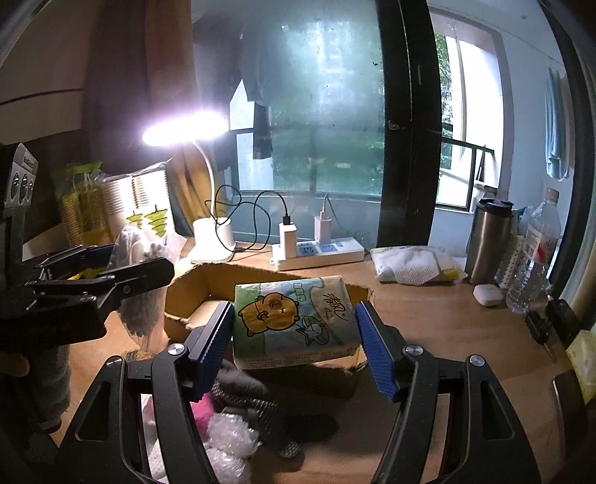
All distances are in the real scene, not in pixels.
Now find how far point <314, 193> is from point <349, 377>.
=> 49.8cm
how far away is point <408, 146> from the camera in this shot
=> 46.8cm
State how much farther from the camera point <314, 193> is than point <446, 322>.
=> 32.2cm
Which is at less depth: point <304, 137> or point <349, 377>?
=> point <349, 377>
Give the depth of point <390, 166> relative to the camera.
=> 51.5cm
What's the distance to point <121, 239> from the camera position?
=> 15.0cm
